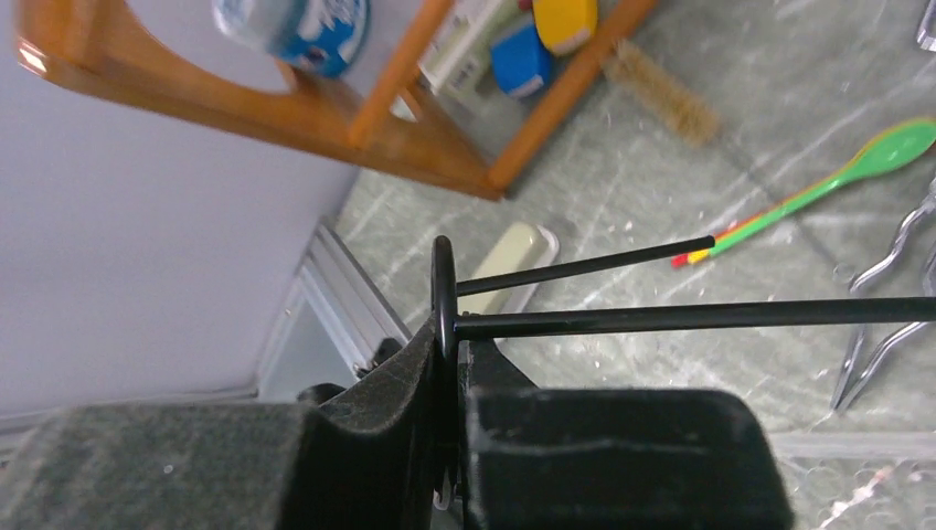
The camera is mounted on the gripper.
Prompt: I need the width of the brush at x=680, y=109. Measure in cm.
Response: 2.5 cm.

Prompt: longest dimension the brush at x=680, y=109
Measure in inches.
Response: 3.4 in.

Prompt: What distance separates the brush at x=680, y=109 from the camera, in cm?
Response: 30.4 cm.

